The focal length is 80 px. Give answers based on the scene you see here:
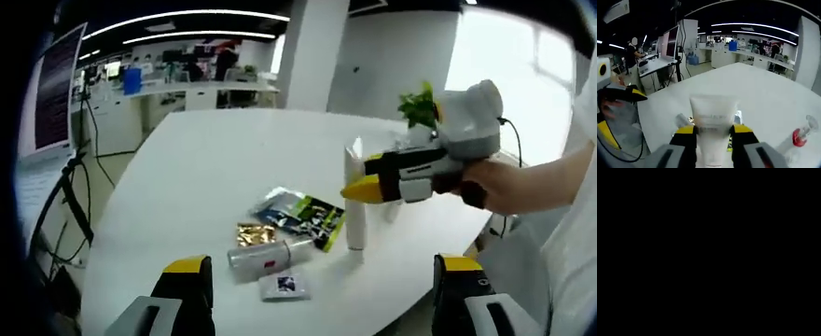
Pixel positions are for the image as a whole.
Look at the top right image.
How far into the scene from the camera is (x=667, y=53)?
1.810ft

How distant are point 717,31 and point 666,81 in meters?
5.040

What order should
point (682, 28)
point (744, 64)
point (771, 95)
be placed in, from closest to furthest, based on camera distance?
point (771, 95)
point (744, 64)
point (682, 28)

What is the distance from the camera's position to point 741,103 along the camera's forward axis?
347 mm

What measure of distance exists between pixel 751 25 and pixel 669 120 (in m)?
6.168

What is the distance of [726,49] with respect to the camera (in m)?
2.705

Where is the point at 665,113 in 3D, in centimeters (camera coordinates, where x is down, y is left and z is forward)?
(11.5, 17.7, 29.1)

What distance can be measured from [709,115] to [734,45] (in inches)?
116.33

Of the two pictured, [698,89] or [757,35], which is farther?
[757,35]

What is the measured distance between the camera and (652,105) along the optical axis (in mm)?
329

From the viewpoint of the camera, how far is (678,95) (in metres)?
0.409

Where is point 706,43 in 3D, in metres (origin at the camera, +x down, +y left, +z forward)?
(-1.839, 0.158, 3.530)

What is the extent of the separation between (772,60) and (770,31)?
11.527 feet

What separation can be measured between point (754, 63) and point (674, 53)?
7.010ft

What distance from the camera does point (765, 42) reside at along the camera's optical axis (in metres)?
3.457

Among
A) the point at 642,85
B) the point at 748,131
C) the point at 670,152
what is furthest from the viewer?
the point at 642,85

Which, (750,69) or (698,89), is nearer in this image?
(698,89)

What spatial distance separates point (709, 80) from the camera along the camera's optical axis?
55.6 centimetres

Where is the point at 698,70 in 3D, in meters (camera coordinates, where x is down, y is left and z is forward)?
(-0.495, 0.396, 2.966)

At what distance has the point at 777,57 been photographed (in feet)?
8.051

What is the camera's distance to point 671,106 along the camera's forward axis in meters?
0.330

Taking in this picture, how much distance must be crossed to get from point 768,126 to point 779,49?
13.678ft

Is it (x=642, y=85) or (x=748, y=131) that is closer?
(x=748, y=131)
